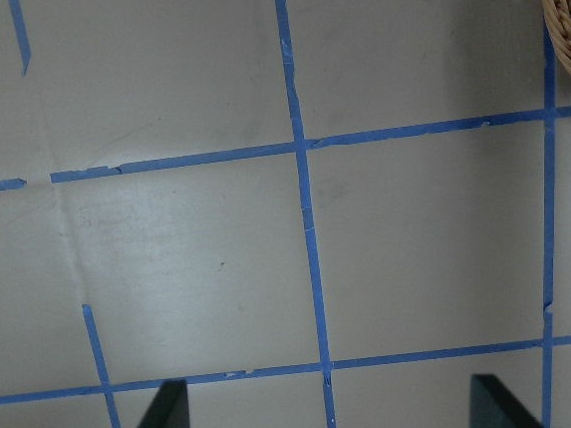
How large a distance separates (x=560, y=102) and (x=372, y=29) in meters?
0.188

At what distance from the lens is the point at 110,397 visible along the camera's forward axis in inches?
19.98

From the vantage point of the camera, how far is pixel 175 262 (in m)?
0.472

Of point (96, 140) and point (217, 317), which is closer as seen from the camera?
point (96, 140)

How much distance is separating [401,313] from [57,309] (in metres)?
0.360

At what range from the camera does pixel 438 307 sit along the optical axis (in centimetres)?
47.6

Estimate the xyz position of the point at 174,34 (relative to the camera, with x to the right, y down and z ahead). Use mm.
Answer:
(-100, -162, 422)

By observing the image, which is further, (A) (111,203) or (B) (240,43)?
(A) (111,203)

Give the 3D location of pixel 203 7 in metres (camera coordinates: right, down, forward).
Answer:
(-0.073, -0.184, 0.416)

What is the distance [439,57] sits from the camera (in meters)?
0.420

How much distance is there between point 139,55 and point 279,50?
0.129 m

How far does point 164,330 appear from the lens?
1.604 ft

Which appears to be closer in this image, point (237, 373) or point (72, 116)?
point (72, 116)

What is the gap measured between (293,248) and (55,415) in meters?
0.330

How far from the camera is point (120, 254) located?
1.545 feet

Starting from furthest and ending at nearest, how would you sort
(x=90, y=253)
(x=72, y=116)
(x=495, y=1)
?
(x=90, y=253) → (x=72, y=116) → (x=495, y=1)

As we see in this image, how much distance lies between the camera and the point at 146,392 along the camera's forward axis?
1.657 ft

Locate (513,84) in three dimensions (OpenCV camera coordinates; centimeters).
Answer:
(20.9, -11.9, 42.3)

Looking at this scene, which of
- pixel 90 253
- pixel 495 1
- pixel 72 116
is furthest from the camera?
pixel 90 253

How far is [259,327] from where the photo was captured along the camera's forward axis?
19.12 inches

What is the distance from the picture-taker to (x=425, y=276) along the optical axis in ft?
1.537

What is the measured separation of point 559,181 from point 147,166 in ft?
1.304

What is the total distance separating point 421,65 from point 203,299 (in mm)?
311
